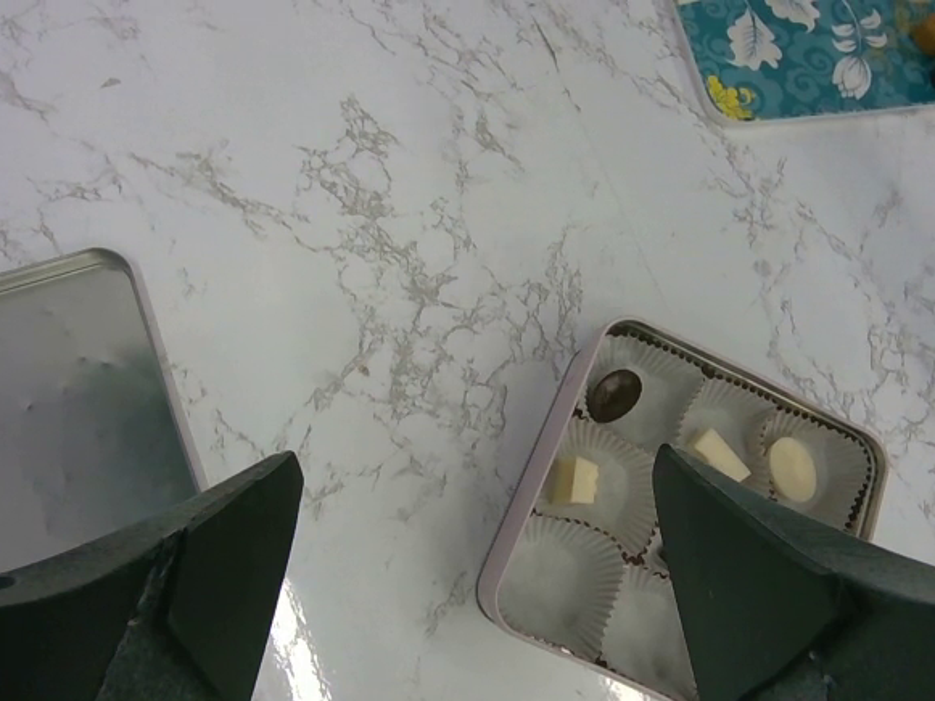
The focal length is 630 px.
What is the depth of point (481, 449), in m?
0.376
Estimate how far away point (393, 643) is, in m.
0.343
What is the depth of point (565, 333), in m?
0.403
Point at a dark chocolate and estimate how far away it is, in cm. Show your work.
Pixel: (613, 394)
Opposite edges: (590, 414), (640, 377)
Apparent span = sqrt((640 - 590)^2 + (414 - 377)^2) = 62 px
Actual span ≈ 3.8 cm
Distance from the camera = focal length * actual span / apparent span = 630 * 3.8 / 62 = 38.6 cm
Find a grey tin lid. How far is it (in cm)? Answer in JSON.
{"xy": [53, 418], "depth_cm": 34.6}
